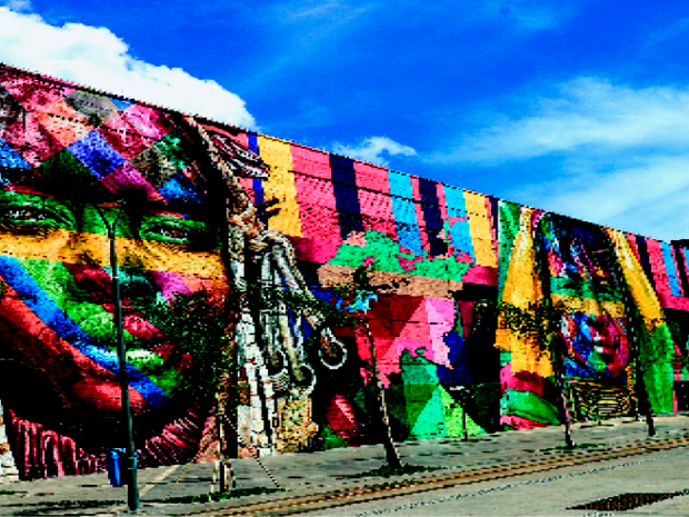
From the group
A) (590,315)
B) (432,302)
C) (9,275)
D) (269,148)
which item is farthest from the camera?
(590,315)

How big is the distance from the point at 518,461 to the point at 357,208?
18086mm

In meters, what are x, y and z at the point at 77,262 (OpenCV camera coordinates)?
(-9.28, 0.15, 27.99)

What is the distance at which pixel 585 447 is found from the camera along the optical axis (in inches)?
1199

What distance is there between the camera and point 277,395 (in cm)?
3411

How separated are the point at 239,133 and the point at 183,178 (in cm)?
408

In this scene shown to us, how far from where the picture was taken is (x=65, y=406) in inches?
1046

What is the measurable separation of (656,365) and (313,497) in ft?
163

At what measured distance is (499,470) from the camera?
22368 millimetres

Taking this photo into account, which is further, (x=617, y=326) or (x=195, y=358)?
(x=617, y=326)

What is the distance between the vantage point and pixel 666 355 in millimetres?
63270

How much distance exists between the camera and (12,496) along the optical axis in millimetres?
21002

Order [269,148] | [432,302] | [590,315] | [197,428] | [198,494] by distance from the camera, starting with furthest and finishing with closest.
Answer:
[590,315], [432,302], [269,148], [197,428], [198,494]

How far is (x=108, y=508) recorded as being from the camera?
1803 cm

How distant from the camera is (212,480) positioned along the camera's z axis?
23.6m

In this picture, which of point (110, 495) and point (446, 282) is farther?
point (446, 282)

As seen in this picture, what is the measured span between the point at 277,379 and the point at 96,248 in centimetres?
978

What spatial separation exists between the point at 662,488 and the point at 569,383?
3813cm

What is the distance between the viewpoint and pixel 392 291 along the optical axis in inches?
1621

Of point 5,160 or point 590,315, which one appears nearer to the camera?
point 5,160

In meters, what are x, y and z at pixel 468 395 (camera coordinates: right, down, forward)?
(6.47, 7.20, 44.20)

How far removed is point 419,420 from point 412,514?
2768cm

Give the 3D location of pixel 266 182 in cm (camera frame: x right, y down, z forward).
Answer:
(-344, -331, 3602)
